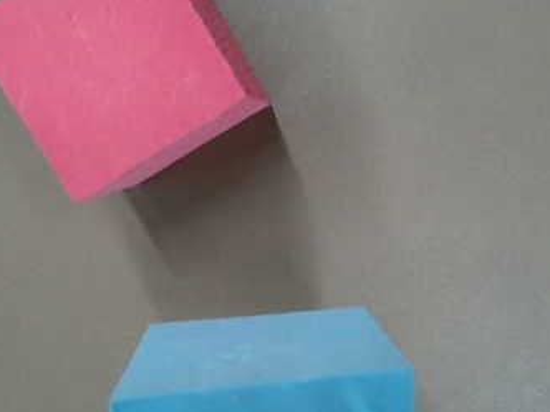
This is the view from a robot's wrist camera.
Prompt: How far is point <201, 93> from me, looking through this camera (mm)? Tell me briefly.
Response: Maybe 187 millimeters.

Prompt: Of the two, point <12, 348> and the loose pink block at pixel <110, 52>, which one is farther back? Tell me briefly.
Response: Point <12, 348>, it's more distant.

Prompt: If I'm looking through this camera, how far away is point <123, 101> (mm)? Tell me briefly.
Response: It's about 190 millimeters away.

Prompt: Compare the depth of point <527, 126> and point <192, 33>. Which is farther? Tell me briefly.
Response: Point <527, 126> is further away.

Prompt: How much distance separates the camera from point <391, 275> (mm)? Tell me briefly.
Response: Point <391, 275> sits about 247 millimeters away.

